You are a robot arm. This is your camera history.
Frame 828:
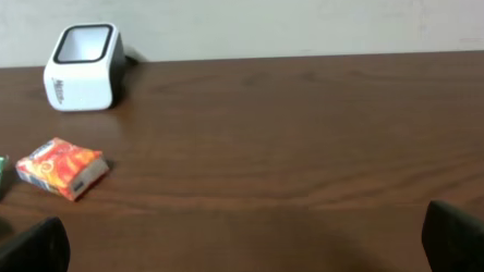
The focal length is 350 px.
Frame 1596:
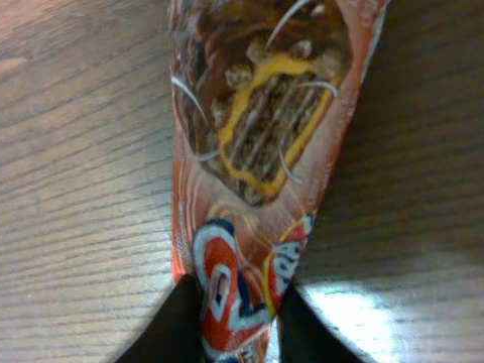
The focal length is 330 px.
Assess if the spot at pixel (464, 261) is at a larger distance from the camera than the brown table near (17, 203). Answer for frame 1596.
No
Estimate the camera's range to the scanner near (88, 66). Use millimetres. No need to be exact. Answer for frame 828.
450
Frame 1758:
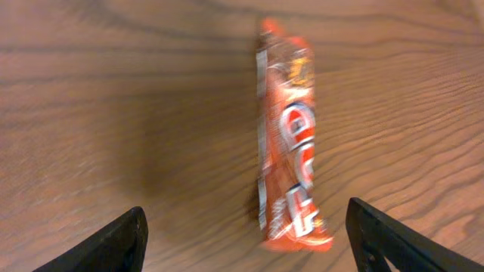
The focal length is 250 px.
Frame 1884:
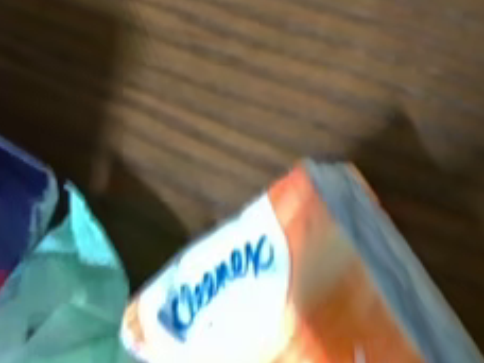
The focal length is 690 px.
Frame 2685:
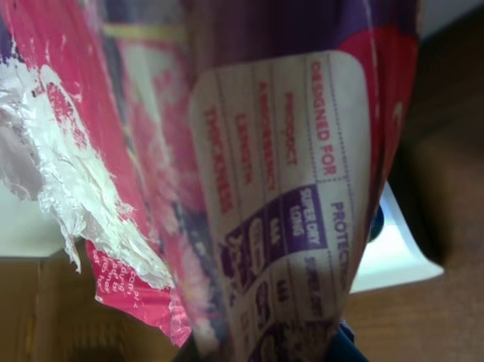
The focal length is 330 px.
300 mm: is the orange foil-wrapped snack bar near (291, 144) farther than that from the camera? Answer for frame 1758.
No
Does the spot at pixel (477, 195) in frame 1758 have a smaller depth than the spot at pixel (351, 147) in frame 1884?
No
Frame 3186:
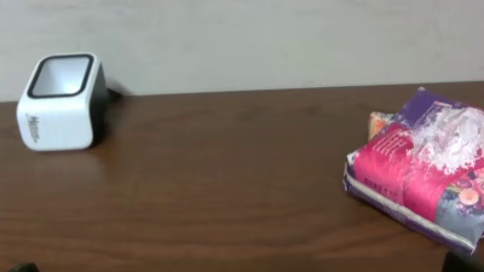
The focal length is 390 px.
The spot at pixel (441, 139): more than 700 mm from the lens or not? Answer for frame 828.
No
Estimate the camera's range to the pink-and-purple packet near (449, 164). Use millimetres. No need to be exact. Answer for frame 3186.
314
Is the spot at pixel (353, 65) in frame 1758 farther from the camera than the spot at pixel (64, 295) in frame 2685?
No
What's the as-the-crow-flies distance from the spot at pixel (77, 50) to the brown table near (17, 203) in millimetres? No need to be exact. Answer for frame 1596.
61
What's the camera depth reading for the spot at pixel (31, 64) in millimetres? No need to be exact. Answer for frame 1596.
95
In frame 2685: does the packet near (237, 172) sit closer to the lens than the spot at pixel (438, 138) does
Yes
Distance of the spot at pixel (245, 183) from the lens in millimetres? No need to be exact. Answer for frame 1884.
169
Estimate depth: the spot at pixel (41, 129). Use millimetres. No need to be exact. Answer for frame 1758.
150
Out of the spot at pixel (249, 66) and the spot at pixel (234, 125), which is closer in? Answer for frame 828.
spot at pixel (234, 125)
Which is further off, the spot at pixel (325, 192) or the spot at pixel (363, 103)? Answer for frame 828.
spot at pixel (363, 103)
